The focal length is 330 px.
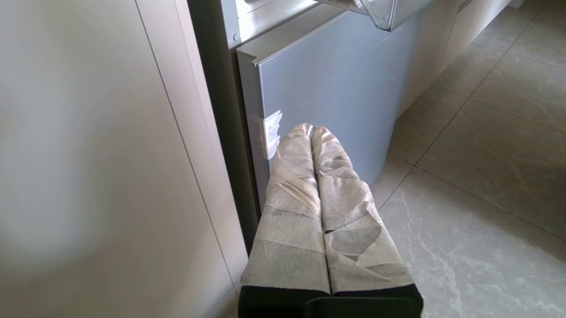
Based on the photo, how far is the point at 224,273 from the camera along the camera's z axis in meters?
0.851

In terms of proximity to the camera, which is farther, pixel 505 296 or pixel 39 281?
pixel 505 296

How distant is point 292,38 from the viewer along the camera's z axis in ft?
1.611

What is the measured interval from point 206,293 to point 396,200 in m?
0.770

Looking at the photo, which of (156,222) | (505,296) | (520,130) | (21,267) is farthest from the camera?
(520,130)

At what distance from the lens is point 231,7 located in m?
0.439

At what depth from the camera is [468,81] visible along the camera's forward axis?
174.5 centimetres

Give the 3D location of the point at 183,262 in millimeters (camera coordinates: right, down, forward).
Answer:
(-204, 211, 678)

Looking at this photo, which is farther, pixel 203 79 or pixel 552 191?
pixel 552 191

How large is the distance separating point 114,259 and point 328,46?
1.612 ft

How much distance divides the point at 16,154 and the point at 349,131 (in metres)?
0.662

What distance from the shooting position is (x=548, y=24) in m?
2.114

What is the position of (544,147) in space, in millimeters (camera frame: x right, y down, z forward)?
(1104, -50, 1387)

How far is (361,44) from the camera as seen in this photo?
65.1 centimetres

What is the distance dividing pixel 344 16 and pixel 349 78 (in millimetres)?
146

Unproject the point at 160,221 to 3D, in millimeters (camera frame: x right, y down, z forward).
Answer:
(-208, 106, 560)

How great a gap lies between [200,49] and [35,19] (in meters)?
0.216

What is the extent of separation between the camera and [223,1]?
1.378ft

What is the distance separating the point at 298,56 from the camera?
50.9cm

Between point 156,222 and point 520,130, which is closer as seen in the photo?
point 156,222

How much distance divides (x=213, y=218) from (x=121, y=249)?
203 millimetres

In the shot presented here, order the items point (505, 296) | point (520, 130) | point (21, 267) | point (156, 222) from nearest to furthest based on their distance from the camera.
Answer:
point (21, 267)
point (156, 222)
point (505, 296)
point (520, 130)

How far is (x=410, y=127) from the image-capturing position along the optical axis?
1.527 m
